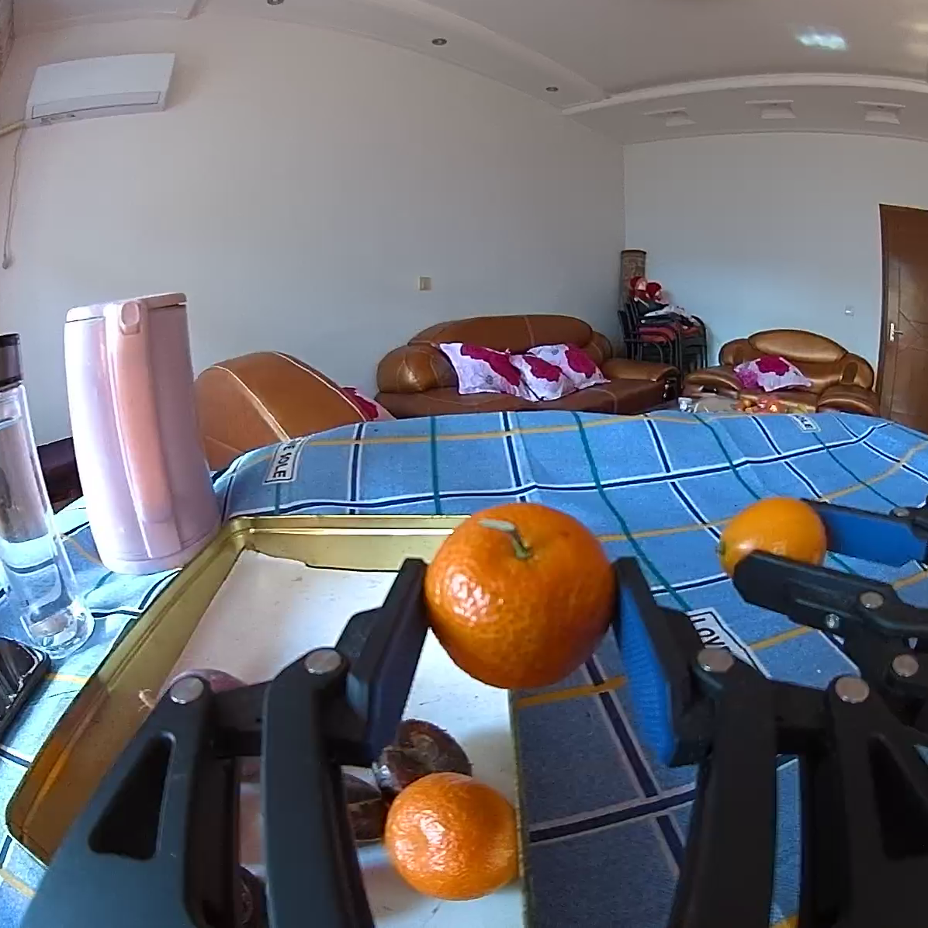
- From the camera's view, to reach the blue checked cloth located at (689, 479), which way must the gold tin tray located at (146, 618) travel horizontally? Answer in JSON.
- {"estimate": "right"}
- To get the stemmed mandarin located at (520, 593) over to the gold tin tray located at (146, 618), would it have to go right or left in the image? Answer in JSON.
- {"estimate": "left"}
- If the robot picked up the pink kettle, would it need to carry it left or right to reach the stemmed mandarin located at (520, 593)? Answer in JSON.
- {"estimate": "right"}
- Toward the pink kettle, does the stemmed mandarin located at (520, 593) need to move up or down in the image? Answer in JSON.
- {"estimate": "up"}
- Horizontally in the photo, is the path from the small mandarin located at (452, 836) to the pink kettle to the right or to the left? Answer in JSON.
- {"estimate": "left"}
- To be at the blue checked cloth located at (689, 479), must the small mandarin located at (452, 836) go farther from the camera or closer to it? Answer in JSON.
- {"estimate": "farther"}
